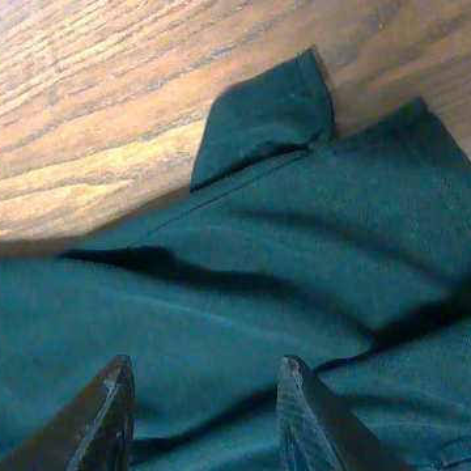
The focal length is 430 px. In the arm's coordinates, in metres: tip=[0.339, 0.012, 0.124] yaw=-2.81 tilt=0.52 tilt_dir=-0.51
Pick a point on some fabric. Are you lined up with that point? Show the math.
Fabric: pixel (334, 255)
Where the gripper would land: (300, 291)
Offset right in the image ≈ 0.016 m
Offset up in the image ≈ 0.019 m
Image right, in the arm's axes = (cos(yaw), sin(yaw)) = (cos(-2.81), sin(-2.81)) = (-0.946, -0.326)
Image up, in the arm's axes = (-sin(yaw), cos(yaw)) = (0.326, -0.946)
Move = offset right * image right + offset up * image up = 0.016 * (-0.946, -0.326) + 0.019 * (0.326, -0.946) = (-0.009, -0.023) m
Target = tip + move = (0.339, 0.012) + (-0.009, -0.023) = (0.330, -0.011) m
Length of the move = sqrt((-0.009)^2 + (-0.023)^2) = 0.025 m
Lined up (within 0.02 m)? 0.025 >= 0.02, so no
